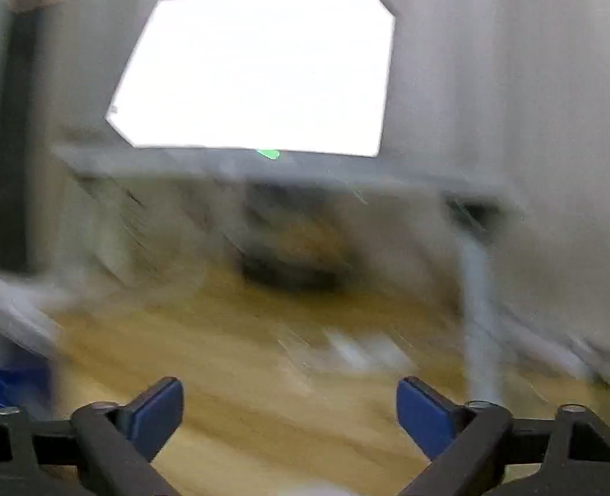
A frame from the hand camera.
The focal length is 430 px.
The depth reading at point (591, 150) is 0.488 m.
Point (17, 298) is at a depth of 0.483 m.
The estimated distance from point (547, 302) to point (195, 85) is 0.530 m.
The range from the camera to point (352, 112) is 0.324 m.
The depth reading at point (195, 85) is 0.366 m.
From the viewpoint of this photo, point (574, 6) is 0.458 m away.
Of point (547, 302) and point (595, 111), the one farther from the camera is point (547, 302).
